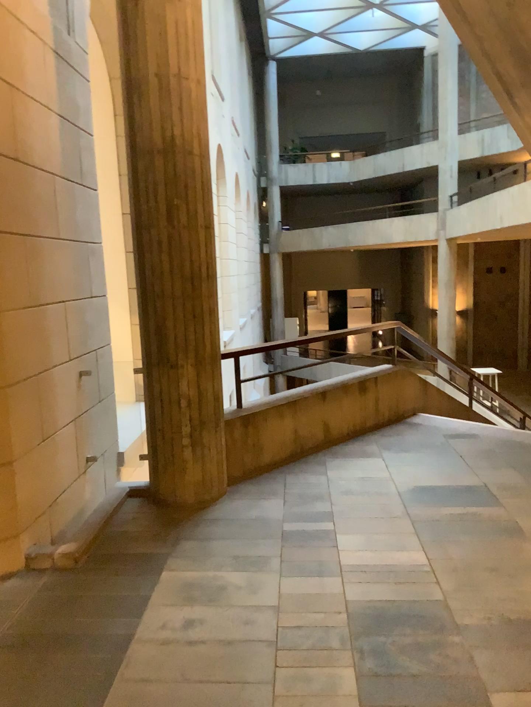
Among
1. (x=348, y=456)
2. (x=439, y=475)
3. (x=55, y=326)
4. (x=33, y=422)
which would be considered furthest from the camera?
(x=348, y=456)

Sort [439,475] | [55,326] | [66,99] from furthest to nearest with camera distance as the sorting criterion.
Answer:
1. [439,475]
2. [66,99]
3. [55,326]

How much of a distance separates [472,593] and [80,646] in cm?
173

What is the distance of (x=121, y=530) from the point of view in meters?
3.47

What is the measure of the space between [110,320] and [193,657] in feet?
9.25

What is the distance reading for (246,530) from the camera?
3.42m

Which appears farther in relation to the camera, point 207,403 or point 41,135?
point 207,403

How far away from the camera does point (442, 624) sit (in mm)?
2475

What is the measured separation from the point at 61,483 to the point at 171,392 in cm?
85

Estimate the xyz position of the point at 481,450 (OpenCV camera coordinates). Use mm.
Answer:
(1705, 822, 4621)

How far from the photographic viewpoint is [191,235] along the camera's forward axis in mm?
3607

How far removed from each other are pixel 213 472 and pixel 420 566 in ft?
4.90

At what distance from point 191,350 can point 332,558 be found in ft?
4.89

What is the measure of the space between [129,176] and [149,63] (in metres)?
0.66

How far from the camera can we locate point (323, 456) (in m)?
4.74

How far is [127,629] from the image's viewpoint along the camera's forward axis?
2512mm

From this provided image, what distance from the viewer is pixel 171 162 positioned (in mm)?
3537

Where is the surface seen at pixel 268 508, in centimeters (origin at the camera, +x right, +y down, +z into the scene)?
(3, 103, 373)

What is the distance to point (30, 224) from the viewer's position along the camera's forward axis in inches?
125

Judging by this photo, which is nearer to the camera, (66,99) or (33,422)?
(33,422)

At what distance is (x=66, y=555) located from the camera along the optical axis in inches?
121

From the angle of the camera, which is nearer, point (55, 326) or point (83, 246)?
point (55, 326)

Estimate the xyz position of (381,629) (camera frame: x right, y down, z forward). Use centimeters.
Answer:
(49, 118, 245)
